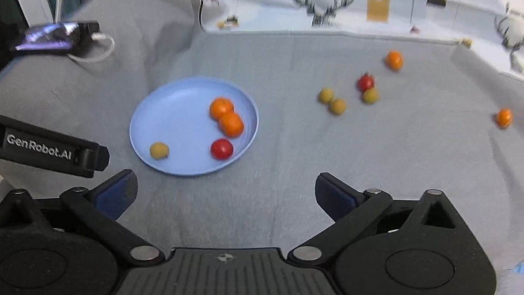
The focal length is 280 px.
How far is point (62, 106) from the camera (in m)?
0.326
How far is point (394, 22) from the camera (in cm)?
59.0
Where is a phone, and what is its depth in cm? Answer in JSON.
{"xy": [56, 36], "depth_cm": 36.4}
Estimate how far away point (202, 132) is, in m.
0.420
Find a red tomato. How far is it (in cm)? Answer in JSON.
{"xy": [221, 149], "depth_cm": 37.2}
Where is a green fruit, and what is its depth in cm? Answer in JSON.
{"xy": [159, 151], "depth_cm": 37.9}
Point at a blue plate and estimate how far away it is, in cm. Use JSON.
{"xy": [170, 112], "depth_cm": 45.1}
